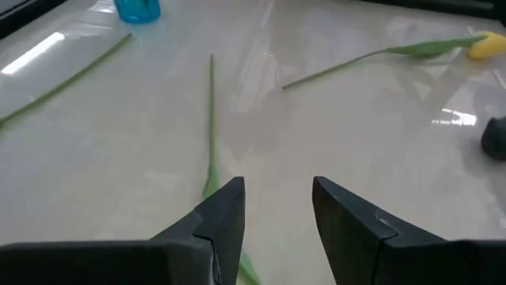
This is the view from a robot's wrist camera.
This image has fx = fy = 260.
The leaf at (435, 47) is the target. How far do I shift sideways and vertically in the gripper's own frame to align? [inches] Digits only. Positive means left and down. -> [-9.0, -2.4]
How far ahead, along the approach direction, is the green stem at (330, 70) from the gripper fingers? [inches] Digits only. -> 9.8
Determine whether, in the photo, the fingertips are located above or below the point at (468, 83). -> Below.
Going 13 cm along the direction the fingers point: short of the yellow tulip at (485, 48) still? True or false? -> True.
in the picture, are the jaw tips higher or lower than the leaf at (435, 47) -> Lower.
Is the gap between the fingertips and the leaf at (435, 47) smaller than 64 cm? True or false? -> True.
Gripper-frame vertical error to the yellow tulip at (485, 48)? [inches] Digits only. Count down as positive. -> -2.4
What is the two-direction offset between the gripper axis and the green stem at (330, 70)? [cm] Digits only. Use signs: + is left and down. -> [-8.7, -3.3]
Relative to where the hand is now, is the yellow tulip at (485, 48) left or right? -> right
